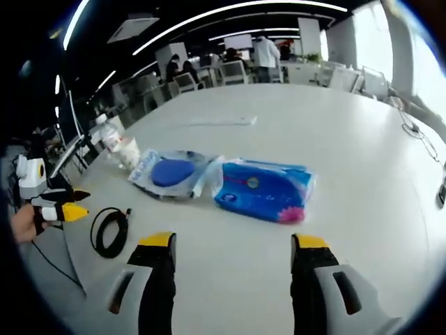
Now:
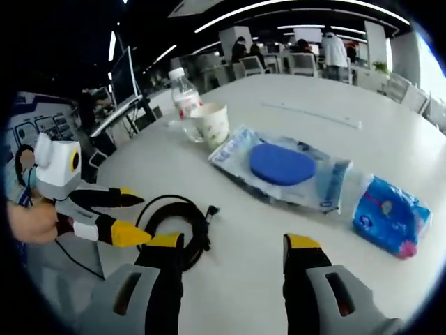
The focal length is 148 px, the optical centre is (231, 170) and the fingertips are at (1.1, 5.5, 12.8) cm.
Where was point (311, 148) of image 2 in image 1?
[195, 154]
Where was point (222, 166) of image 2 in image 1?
[136, 182]
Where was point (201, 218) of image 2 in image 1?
[123, 218]
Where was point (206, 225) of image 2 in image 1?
[126, 221]
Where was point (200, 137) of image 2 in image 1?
[124, 164]
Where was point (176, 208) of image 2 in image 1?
[111, 216]
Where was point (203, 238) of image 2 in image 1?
[123, 228]
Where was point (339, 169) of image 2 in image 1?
[208, 164]
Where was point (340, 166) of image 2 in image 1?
[210, 161]
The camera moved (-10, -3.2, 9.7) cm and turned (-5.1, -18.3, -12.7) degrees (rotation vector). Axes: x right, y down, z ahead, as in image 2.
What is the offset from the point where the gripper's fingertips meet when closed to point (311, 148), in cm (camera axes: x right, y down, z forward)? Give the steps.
In image 1: (195, 154)
Lens distortion: too large to triangulate
Depth ≈ 22.2 cm
Right of the camera ≈ 13.6 cm
Down from the camera ≈ -3.7 cm
From the fingertips = (right, down, depth) − fingertips = (13.6, -3.7, 22.2) − (1.1, 5.5, 12.8) = (12.5, -9.2, 9.4) cm
Between the fingers? no
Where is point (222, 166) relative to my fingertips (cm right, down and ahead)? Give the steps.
In image 1: (136, 182)
Lens distortion: too large to triangulate
Depth ≈ 23.9 cm
Right of the camera = (x − centre x) × depth / focal length = (222 − 231) × 23.9 / 148 = -1.5 cm
Down from the camera = (y − centre y) × depth / focal length = (166 − 170) × 23.9 / 148 = -0.6 cm
From the fingertips = (right, down, depth) − fingertips = (-1.5, -0.6, 23.9) − (1.1, 5.5, 12.8) = (-2.6, -6.1, 11.1) cm
Between the fingers? no
